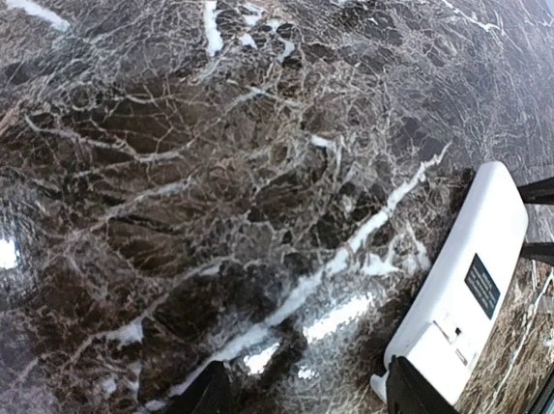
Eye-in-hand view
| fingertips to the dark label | 0.098 m |
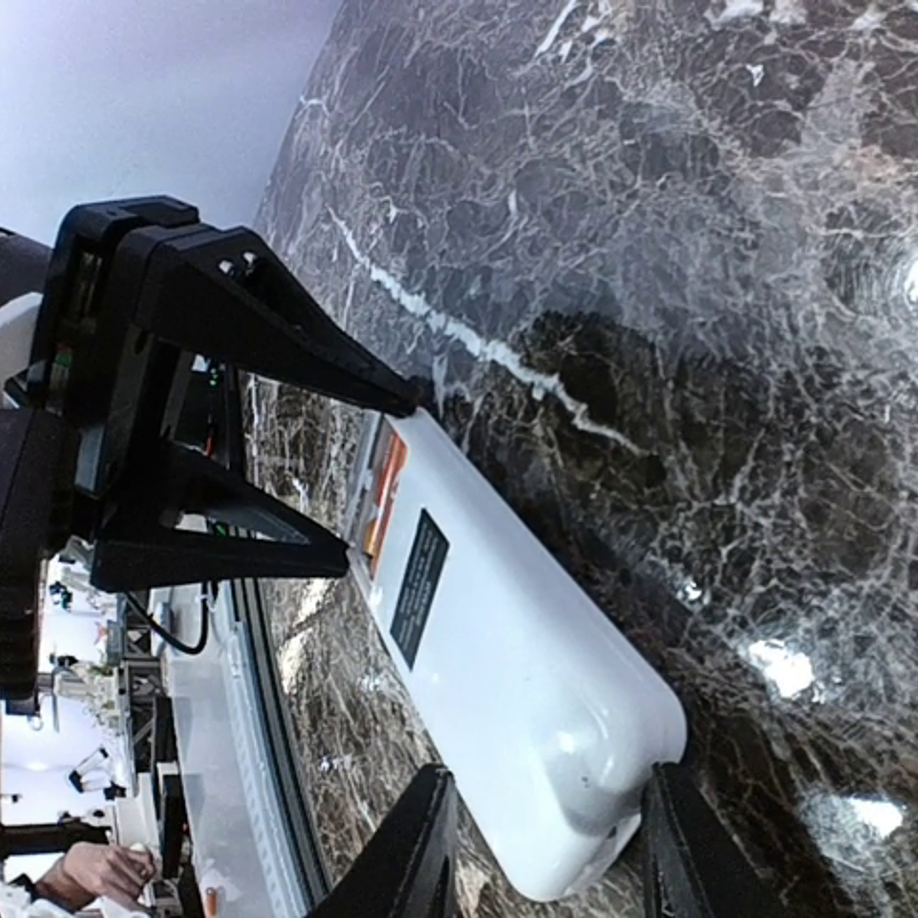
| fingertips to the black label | 0.068 m |
